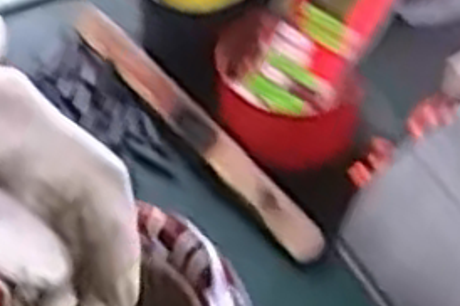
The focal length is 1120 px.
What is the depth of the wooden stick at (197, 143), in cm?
82.5
